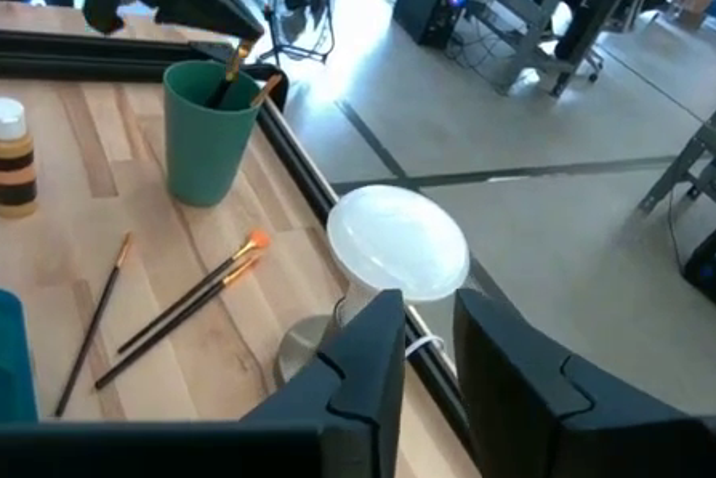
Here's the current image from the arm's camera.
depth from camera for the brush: That's 0.493 meters.
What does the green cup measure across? Around 0.075 meters across.
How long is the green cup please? close to 0.138 meters
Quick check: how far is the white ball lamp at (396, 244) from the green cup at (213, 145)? roughly 0.236 meters
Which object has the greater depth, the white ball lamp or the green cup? I think the green cup.
